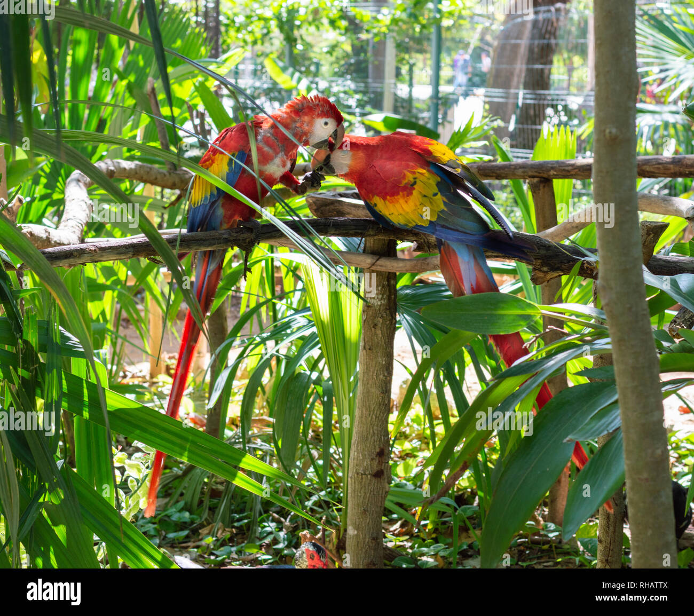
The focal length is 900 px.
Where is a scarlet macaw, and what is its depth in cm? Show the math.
Position in the image: (235, 211)
Edge pixels: (144, 513), (300, 96)
Size in pixels = √((300 - 144)² + (513 - 96)²) = 445 px
Physical size ≈ 78.3 cm
Depth = focal length · physical size / size in pixels = 900 · 78.3 / 445 = 158.4 cm
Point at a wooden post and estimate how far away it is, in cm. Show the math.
Position in the image: (550, 336)
Edge pixels: (542, 178), (561, 525)
Size in pixels = √((561 - 542)² + (525 - 178)²) = 348 px
Physical size ≈ 73.8 cm
Depth = focal length · physical size / size in pixels = 900 · 73.8 / 348 = 190.9 cm
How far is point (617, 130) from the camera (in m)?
0.909
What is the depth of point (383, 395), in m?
1.595
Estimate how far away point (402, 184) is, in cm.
148.6
